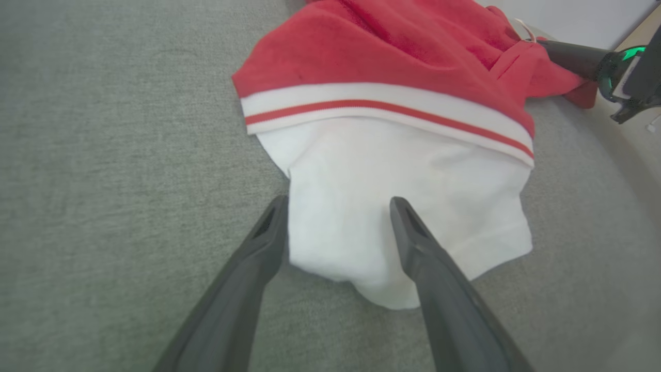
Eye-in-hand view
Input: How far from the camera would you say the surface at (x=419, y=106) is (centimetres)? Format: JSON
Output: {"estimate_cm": 12.7}
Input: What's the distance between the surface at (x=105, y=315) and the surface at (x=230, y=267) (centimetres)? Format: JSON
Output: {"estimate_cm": 4.8}
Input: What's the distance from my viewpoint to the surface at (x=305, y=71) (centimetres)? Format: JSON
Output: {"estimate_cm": 12.1}
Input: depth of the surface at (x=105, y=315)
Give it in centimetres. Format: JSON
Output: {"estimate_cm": 7.8}
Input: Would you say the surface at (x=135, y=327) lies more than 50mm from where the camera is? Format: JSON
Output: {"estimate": true}
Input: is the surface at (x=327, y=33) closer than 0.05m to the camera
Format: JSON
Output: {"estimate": false}
